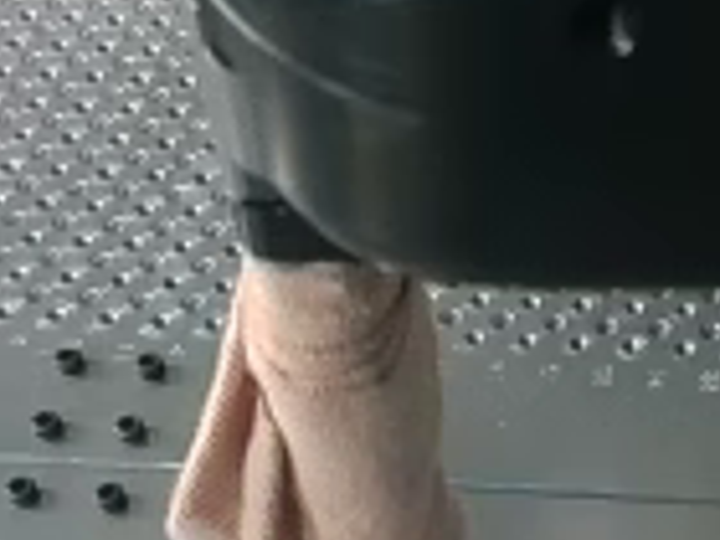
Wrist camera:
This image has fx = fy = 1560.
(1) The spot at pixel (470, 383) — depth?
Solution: approximately 57.4 cm
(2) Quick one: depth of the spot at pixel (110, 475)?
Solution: approximately 55.9 cm
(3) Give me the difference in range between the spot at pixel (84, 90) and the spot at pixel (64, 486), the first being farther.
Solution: approximately 15.5 cm
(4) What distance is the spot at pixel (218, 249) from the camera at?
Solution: approximately 63.4 cm
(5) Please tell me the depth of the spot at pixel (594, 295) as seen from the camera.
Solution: approximately 60.0 cm
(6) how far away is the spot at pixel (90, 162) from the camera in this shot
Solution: approximately 67.7 cm
